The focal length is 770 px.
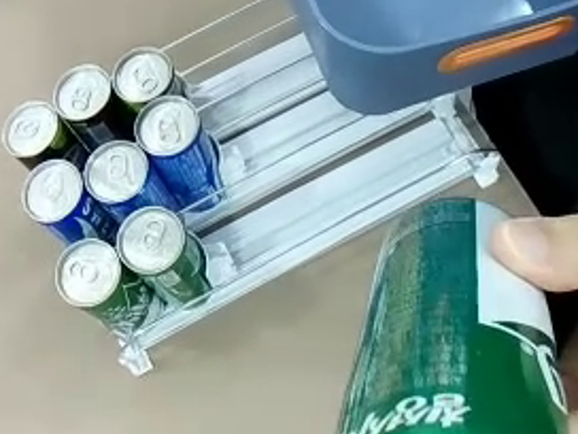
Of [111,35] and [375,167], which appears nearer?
[375,167]

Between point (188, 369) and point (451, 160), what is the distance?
30.8 centimetres

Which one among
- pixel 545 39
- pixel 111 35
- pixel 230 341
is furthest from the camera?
pixel 111 35

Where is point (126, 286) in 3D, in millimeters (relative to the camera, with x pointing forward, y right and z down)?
(574, -125, 52)

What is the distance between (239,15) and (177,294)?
0.318 m

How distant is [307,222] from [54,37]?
14.12 inches

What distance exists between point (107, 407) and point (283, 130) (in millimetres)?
306

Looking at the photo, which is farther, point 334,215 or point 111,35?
point 111,35

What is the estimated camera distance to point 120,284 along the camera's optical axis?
559 millimetres

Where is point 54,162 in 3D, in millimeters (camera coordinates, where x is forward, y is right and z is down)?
(589, -187, -44)

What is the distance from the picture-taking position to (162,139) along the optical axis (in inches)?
23.18

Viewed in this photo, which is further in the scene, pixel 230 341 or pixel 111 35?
pixel 111 35

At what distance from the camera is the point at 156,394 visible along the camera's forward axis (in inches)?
26.12

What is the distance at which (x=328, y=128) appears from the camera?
0.724 metres

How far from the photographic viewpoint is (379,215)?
691 millimetres

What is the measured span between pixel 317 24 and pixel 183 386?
38.4cm

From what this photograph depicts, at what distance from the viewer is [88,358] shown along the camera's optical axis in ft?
2.234

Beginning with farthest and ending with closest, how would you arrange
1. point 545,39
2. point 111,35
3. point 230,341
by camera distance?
1. point 111,35
2. point 230,341
3. point 545,39

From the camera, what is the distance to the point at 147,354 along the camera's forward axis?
67.0 cm

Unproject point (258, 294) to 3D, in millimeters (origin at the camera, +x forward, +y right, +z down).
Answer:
(683, -28, 69)

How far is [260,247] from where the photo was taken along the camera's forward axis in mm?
692

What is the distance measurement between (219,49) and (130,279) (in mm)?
295

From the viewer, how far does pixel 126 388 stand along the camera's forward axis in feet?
2.191
